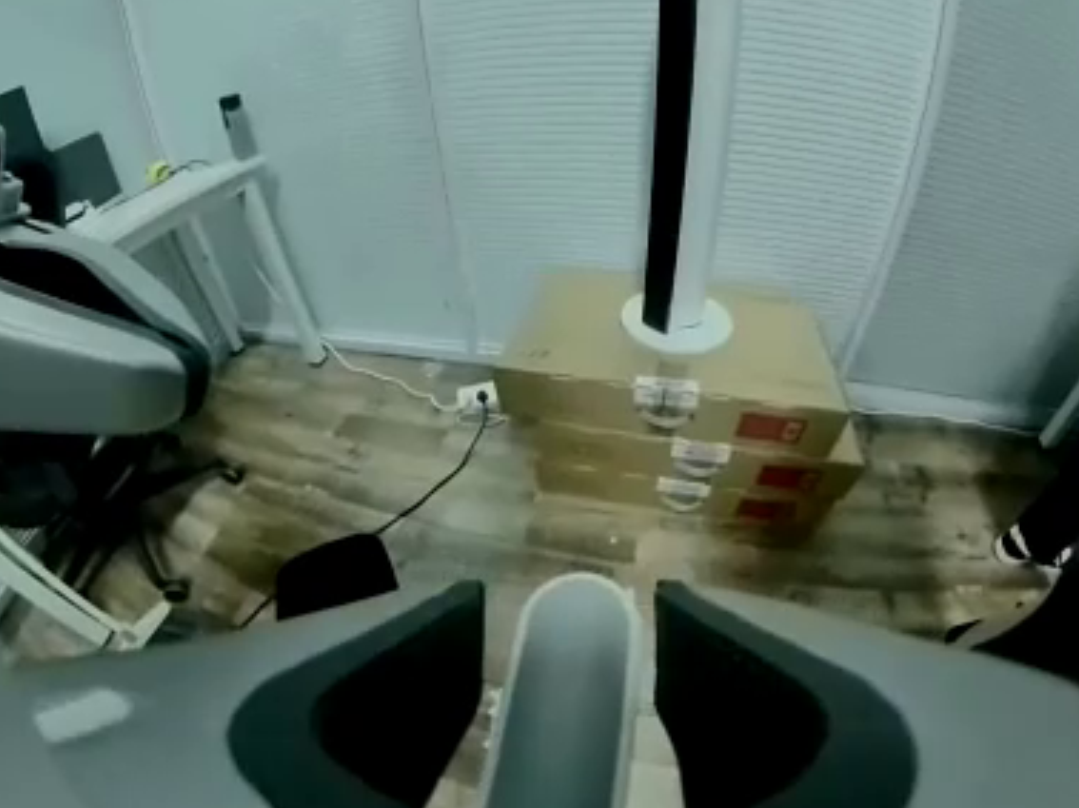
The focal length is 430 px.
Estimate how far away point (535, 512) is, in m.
1.041
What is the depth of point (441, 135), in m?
1.011
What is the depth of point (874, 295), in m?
1.031
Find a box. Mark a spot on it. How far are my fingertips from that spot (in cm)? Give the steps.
Where the fingertips would meet: pixel (541, 574), depth ≈ 10.7 cm
Box: pixel (572, 364), depth ≈ 85.6 cm
Forward = object depth − fingertip depth = 85.6 − 10.7 = 74.9 cm
Right of the fingertips ≈ 1.4 cm
Down from the fingertips ≈ -6.9 cm
Distance = √(forward² + right² + down²) = √(74.9² + 1.4² + (-6.9)²) = 75.2 cm
